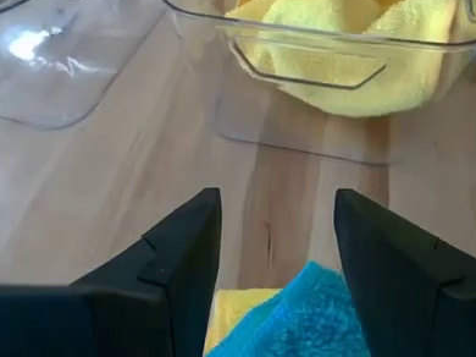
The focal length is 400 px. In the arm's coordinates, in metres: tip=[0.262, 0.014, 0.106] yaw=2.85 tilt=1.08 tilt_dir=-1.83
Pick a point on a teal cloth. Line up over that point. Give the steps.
Teal cloth: pixel (302, 324)
Where the gripper would land: (282, 332)
Offset right in the image ≈ 0.006 m
Offset up in the image ≈ -0.014 m, ignoring height (the point only appears above the landing spot because of the viewpoint)
Image right, in the arm's axes = (cos(yaw), sin(yaw)) = (cos(2.85), sin(2.85)) = (-0.958, 0.287)
Image up, in the arm's axes = (-sin(yaw), cos(yaw)) = (-0.287, -0.958)
Move = offset right × image right + offset up × image up = 0.006 × (-0.958, 0.287) + (-0.014) × (-0.287, -0.958) = (-0.002, 0.015) m
Target = tip + move = (0.262, 0.014) + (-0.002, 0.015) = (0.260, 0.029) m
Distance to move = √((-0.002)² + 0.015²) = 0.015 m
Lined up already (within 0.02 m)? 0.015 < 0.02, so yes
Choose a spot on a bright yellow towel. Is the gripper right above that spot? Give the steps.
Bright yellow towel: pixel (234, 301)
Where the gripper would land: (282, 332)
Offset right in the image ≈ -0.021 m
Offset up in the image ≈ 0.003 m
Image right, in the arm's axes = (cos(yaw), sin(yaw)) = (cos(2.85), sin(2.85)) = (-0.958, 0.287)
Image up, in the arm's axes = (-sin(yaw), cos(yaw)) = (-0.287, -0.958)
Move = offset right × image right + offset up × image up = -0.021 × (-0.958, 0.287) + 0.003 × (-0.287, -0.958) = (0.019, -0.009) m
Target = tip + move = (0.262, 0.014) + (0.019, -0.009) = (0.281, 0.005) m
Distance to move = √(0.019² + (-0.009)²) = 0.021 m
Lined up (within 0.02 m)? 0.021 ≥ 0.02, so no
